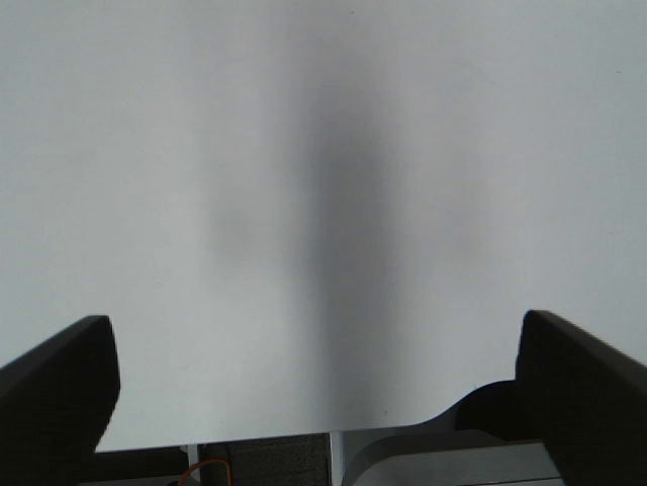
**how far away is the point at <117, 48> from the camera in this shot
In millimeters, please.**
I'd estimate 297 millimeters.

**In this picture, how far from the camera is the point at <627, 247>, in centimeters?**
It's 32.1 centimeters away.

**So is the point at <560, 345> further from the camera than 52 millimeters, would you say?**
Yes.

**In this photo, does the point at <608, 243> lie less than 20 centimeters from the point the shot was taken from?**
No.

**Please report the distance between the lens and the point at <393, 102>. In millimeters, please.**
It's roughly 307 millimeters from the lens.

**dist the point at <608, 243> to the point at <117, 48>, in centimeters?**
Roughly 32.5 centimeters.

